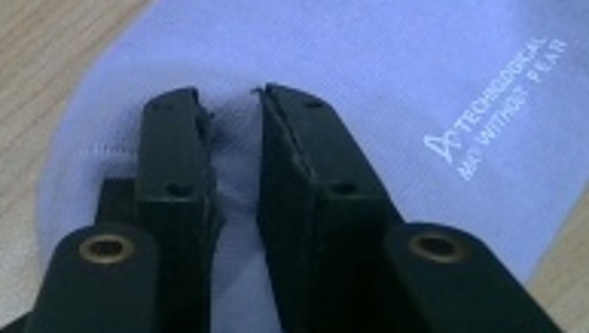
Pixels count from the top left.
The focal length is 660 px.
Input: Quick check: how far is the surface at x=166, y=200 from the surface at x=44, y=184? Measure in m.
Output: 0.043
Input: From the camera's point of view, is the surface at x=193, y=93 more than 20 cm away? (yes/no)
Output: No.
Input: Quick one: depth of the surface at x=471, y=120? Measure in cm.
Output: 11.9
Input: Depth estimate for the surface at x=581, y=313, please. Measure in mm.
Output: 132
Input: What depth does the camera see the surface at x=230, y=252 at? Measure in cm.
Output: 9.6
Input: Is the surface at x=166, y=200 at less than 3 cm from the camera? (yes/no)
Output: No.
